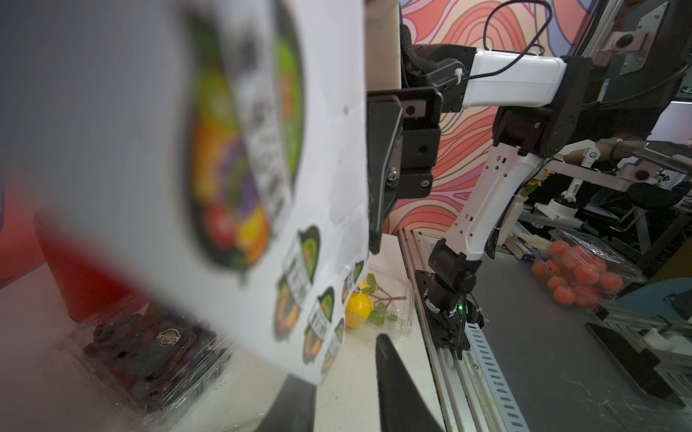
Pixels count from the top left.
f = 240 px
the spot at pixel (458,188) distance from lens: 76.5 cm
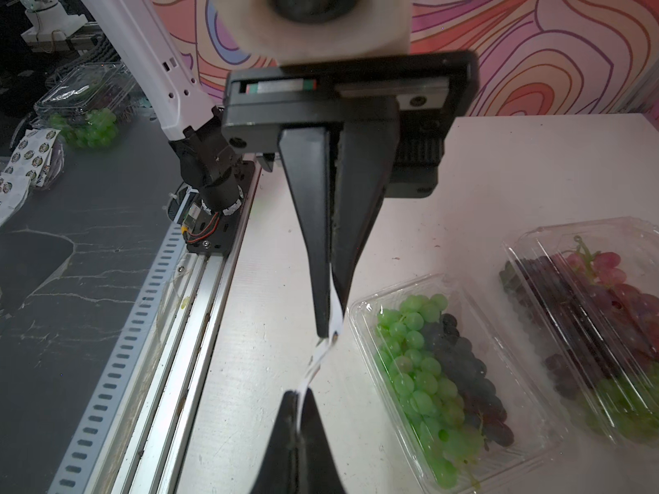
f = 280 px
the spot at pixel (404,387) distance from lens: 27.5 cm
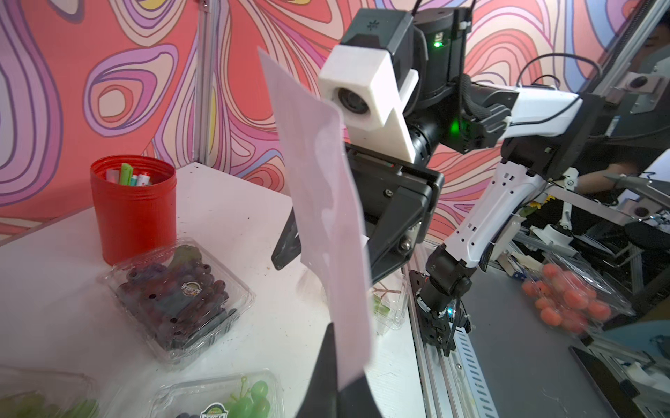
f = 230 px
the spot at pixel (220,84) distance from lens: 73.4 cm
